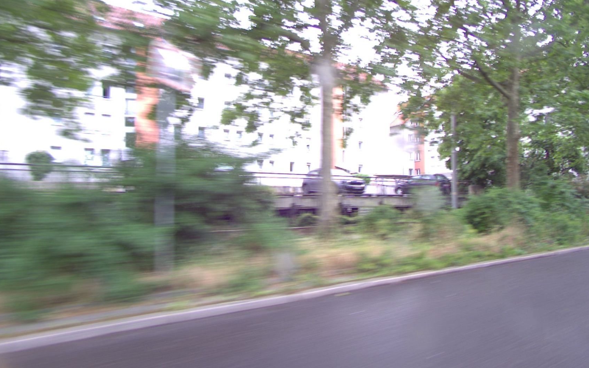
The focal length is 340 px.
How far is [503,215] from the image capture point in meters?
8.90

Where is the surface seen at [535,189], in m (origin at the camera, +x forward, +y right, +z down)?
(10.83, 7.55, 0.16)

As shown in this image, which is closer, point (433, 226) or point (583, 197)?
point (433, 226)

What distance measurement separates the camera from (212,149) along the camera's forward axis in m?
6.00

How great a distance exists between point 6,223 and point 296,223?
982 centimetres

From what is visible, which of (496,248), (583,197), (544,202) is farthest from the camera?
(583,197)

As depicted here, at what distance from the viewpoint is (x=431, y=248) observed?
6.94 m

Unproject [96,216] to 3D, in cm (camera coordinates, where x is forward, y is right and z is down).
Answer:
(447, -259, 40)

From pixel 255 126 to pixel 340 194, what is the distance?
677 cm

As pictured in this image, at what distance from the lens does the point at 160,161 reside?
15.9 ft

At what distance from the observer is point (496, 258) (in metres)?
7.24

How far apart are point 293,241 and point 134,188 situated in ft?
8.04

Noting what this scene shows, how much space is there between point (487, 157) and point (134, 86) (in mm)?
20254

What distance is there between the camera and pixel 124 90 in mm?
6079

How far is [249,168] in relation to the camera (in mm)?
5276

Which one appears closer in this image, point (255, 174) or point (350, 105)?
point (255, 174)

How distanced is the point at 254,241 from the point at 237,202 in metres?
0.84

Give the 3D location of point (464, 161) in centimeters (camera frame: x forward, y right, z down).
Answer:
(2104, 1037, -130)

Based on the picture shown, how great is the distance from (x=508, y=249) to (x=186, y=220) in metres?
7.15

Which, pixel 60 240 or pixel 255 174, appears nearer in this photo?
pixel 60 240

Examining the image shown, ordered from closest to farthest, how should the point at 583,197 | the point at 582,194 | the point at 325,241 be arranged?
the point at 325,241 < the point at 582,194 < the point at 583,197

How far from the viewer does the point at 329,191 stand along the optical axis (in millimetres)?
7107

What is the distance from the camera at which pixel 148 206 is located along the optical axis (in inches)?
202
